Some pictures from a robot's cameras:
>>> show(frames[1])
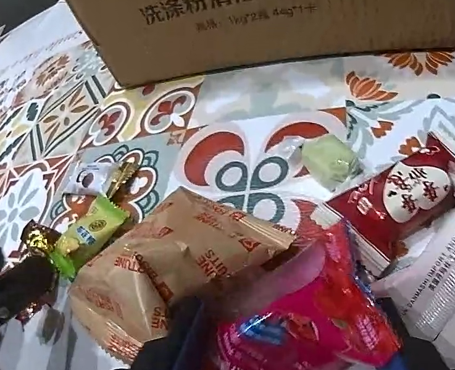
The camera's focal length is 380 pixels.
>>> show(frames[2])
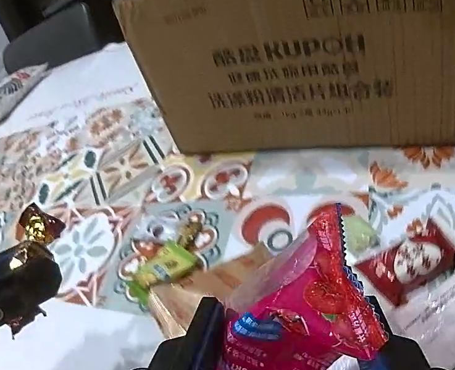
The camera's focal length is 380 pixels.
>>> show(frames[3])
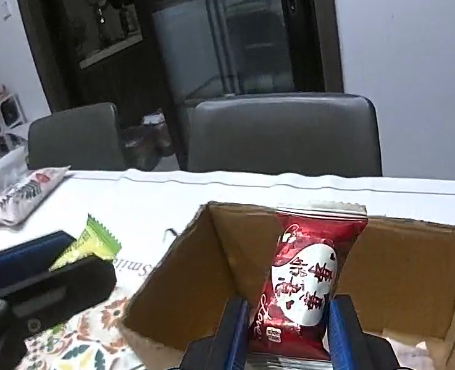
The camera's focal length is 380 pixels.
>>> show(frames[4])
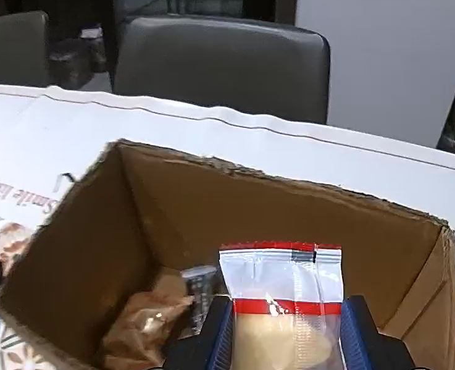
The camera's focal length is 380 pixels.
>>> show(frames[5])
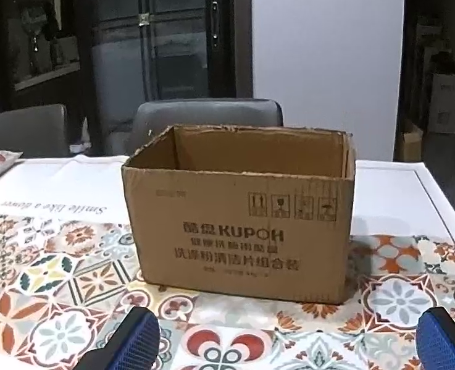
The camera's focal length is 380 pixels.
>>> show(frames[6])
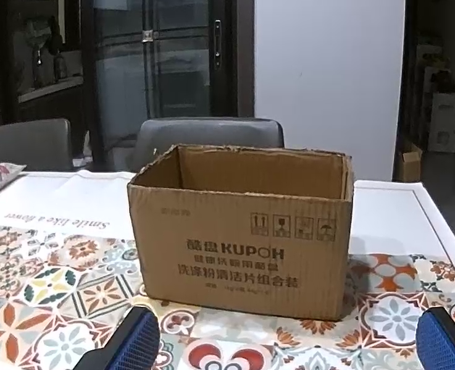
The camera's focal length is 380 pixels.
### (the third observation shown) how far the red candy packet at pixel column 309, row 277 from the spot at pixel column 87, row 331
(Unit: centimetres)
41.8

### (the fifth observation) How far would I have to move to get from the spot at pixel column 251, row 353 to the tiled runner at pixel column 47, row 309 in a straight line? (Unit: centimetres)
25.1

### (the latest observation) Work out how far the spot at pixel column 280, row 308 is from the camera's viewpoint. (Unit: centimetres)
39.9

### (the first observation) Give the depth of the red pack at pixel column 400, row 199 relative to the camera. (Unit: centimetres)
12.1

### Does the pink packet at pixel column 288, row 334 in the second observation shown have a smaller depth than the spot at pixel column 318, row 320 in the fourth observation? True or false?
True

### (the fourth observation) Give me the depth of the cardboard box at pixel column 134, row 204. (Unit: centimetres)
29.7

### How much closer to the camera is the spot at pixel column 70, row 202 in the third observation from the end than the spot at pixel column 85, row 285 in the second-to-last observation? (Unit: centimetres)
22.4

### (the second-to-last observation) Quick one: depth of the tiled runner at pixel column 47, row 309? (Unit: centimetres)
40.7

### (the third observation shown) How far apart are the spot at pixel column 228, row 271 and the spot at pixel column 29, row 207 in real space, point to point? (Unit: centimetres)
58.1

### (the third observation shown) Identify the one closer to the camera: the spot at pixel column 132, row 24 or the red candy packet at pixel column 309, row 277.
red candy packet at pixel column 309, row 277

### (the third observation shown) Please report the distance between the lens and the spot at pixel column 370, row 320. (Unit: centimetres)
32.6

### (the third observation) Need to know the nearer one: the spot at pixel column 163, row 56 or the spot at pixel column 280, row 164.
spot at pixel column 280, row 164

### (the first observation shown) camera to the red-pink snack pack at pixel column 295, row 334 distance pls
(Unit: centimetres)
9.8

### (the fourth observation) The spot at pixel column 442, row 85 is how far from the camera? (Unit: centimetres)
112.4

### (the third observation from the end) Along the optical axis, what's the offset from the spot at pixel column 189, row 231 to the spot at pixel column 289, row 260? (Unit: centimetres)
-16.3

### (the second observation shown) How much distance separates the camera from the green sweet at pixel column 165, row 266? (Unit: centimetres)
23.9

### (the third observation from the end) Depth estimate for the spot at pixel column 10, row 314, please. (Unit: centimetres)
16.7

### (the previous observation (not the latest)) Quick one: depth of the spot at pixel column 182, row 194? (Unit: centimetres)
36.7

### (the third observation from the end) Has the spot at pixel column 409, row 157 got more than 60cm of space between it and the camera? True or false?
False

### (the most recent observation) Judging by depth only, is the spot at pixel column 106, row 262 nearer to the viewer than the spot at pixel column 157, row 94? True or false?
True

